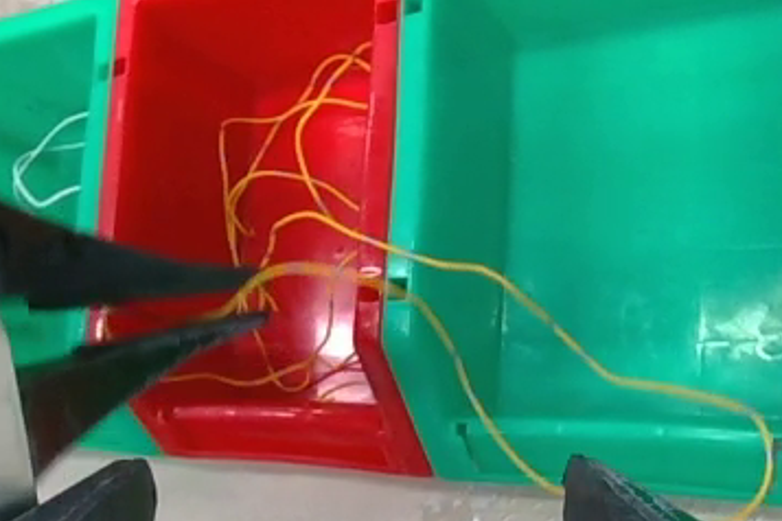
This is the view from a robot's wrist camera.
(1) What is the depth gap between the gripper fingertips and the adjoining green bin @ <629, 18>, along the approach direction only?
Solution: The adjoining green bin @ <629, 18> lies ahead of the gripper tips, along the gripper axis, by 202mm.
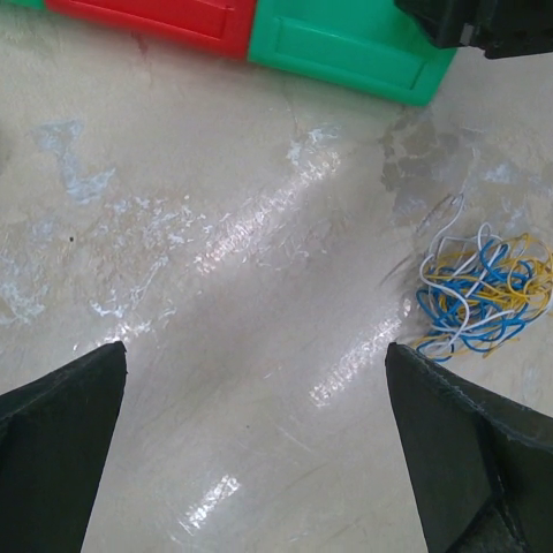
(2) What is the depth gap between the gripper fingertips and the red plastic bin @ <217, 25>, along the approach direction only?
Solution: The red plastic bin @ <217, 25> lies ahead of the gripper tips, along the gripper axis, by 201mm.
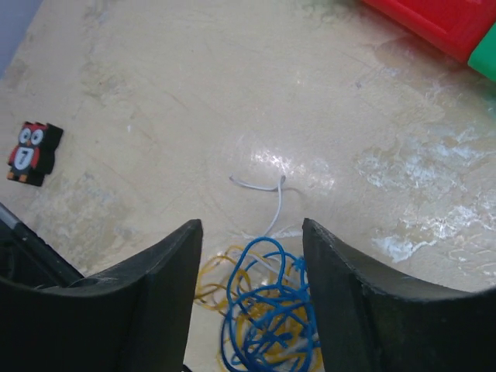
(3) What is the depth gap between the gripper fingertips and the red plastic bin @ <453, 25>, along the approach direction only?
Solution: The red plastic bin @ <453, 25> lies ahead of the gripper tips, along the gripper axis, by 93mm.
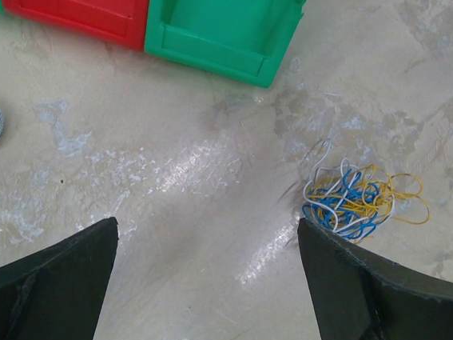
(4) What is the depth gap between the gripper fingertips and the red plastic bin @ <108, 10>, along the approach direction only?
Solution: The red plastic bin @ <108, 10> lies ahead of the gripper tips, along the gripper axis, by 195mm.
